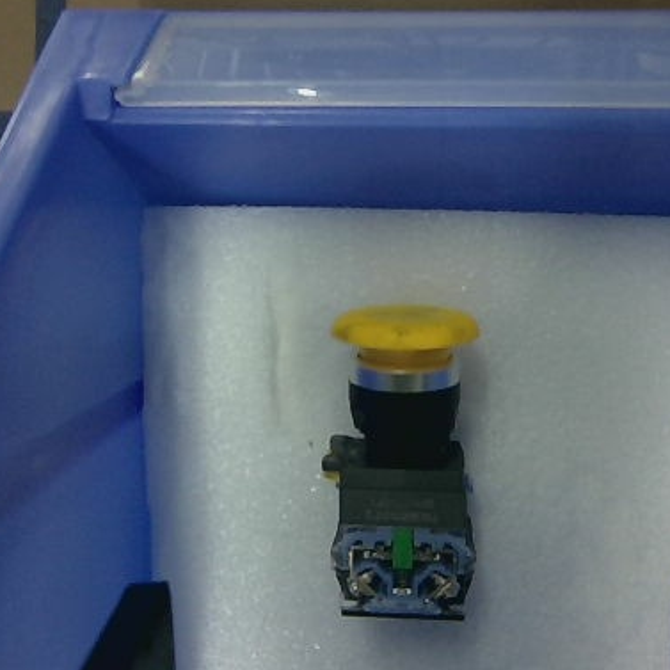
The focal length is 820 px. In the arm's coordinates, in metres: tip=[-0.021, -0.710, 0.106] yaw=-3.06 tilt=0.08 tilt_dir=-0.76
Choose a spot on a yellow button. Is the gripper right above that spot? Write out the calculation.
Yellow button: at (402, 461)
Going straight down, the gripper lands at: (413, 516)
Offset right in the image ≈ -0.003 m
Offset up in the image ≈ 0.014 m
Image right, in the arm's axes = (cos(yaw), sin(yaw)) = (cos(-3.06), sin(-3.06)) = (-0.997, -0.082)
Image up, in the arm's axes = (-sin(yaw), cos(yaw)) = (0.082, -0.997)
Move = offset right × image right + offset up × image up = -0.003 × (-0.997, -0.082) + 0.014 × (0.082, -0.997) = (0.004, -0.014) m
Target = tip + move = (-0.021, -0.710) + (0.004, -0.014) = (-0.017, -0.724) m
Length of the move = √(0.004² + (-0.014)²) = 0.015 m
Lined up (within 0.02 m)? 0.015 < 0.02, so yes
